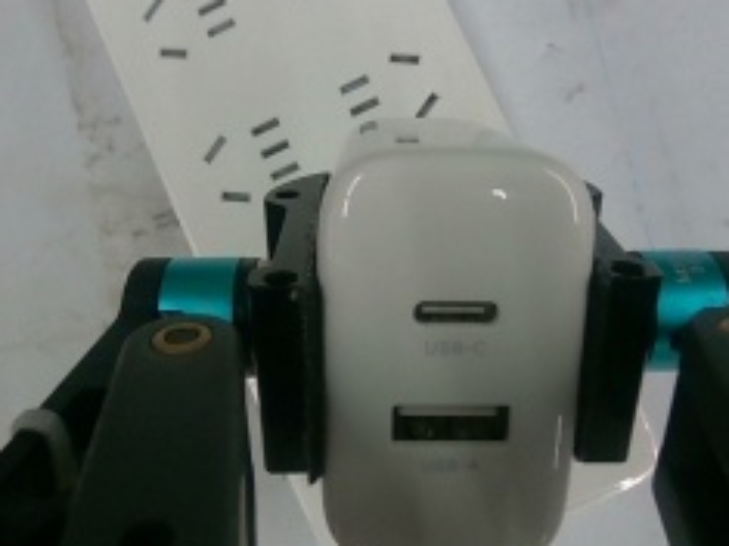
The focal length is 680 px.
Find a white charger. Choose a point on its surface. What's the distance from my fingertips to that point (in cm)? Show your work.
Where the fingertips would meet: pixel (424, 305), depth ≈ 11.2 cm
White charger: pixel (457, 228), depth ≈ 8.6 cm
Forward = object depth - fingertip depth = 8.6 - 11.2 = -2.6 cm
Right of the fingertips ≈ 0.2 cm
Down from the fingertips ≈ -1.1 cm
Total distance = √(forward² + right² + down²) = √((-2.6)² + 0.2² + (-1.1)²) = 2.8 cm
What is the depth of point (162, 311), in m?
0.091
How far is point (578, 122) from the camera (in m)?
0.195
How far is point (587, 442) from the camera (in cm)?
9.4
